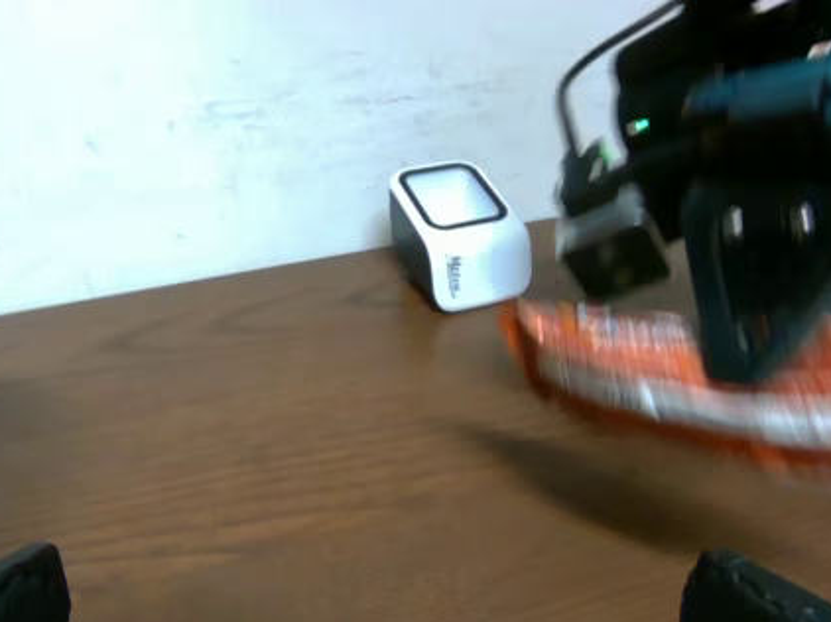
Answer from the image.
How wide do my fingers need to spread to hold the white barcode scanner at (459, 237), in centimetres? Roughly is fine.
It's about 11 centimetres across.

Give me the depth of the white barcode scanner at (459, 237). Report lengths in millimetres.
Depth: 494 millimetres.

